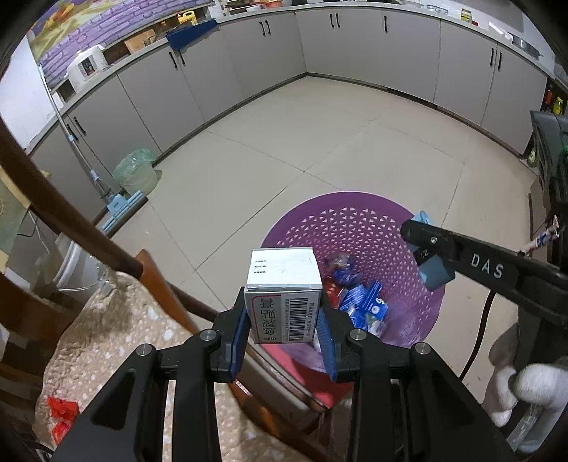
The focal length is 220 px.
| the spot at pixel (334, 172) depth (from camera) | 88.2 cm |
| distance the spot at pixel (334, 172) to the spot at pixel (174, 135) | 109.3 cm |
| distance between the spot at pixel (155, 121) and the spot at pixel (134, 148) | 21.3 cm |
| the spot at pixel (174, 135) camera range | 122.5 cm |
